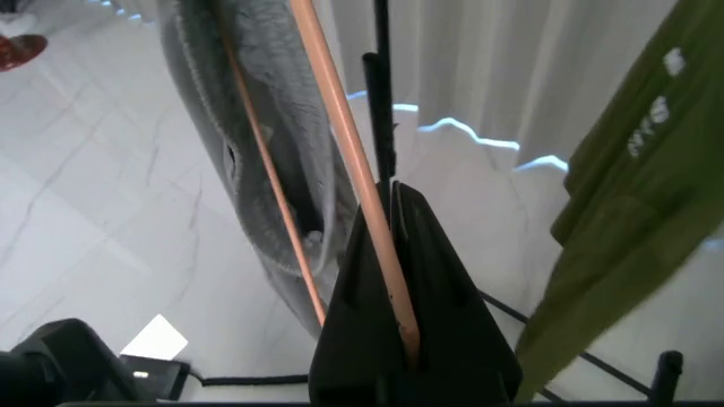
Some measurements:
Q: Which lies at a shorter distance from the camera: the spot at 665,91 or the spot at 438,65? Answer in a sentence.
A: Between the spot at 438,65 and the spot at 665,91, the nearer to the camera turns out to be the spot at 665,91.
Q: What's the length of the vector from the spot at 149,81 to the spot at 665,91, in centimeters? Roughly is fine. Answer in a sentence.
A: The Euclidean distance from the spot at 149,81 to the spot at 665,91 measures 217 cm.
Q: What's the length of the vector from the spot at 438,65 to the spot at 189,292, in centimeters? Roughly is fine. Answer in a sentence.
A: The spot at 438,65 and the spot at 189,292 are 115 cm apart.
